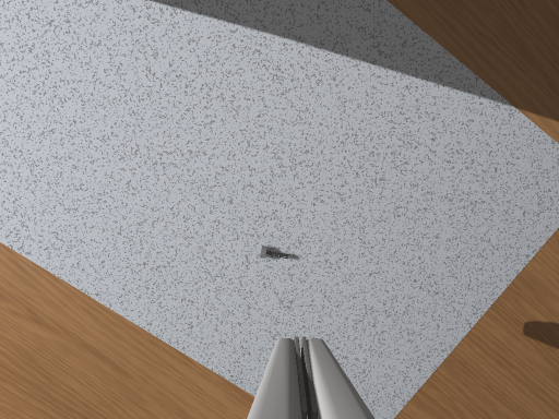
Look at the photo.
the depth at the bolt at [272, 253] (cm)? ~20.3cm
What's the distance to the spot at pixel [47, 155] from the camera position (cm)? ~19.4cm
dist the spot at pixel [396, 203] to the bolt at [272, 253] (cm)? ~8.0cm
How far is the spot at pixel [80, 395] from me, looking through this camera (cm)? ~22.1cm
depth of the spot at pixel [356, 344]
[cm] ~22.0cm
